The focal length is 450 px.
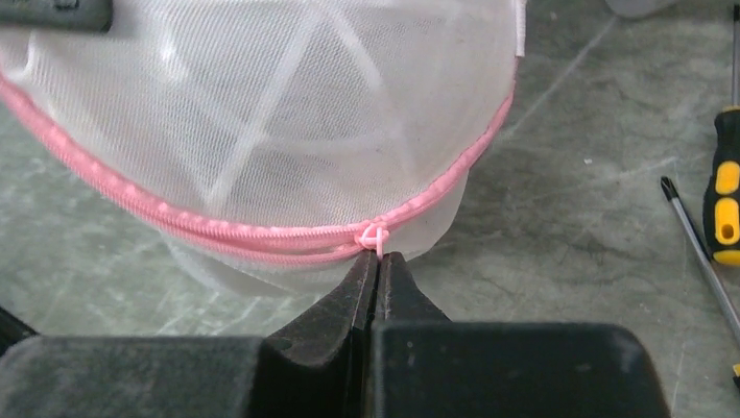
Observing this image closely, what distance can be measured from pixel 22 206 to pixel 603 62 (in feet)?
1.648

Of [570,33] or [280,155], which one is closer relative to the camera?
[280,155]

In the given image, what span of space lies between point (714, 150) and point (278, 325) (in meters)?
0.281

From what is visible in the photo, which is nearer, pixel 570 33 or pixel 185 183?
pixel 185 183

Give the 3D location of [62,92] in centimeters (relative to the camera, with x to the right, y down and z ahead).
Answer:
(-8.0, -3.0, 12.2)

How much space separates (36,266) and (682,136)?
0.500m

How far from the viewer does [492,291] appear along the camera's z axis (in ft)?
0.848

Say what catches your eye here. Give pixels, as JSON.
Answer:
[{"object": "mesh", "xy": [263, 94]}]

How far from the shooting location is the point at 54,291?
1.276ft

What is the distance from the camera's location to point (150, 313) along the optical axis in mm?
345

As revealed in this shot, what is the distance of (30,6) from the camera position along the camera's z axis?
111 mm

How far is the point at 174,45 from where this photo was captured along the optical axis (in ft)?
0.399

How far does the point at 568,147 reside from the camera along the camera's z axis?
266mm

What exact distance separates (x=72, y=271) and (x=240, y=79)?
0.347 m

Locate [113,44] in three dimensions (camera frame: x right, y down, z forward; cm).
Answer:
(-6.6, -4.3, 12.0)

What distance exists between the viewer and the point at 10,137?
0.475 m

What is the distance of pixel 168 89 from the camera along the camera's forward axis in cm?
12.4

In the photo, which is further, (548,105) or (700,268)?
(548,105)
